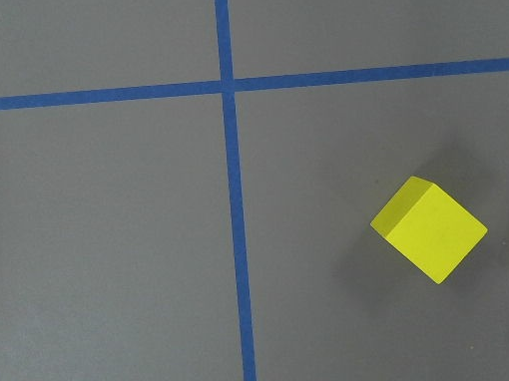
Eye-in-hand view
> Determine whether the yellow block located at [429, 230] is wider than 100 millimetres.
Nope.
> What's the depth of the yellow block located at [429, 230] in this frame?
315 millimetres.
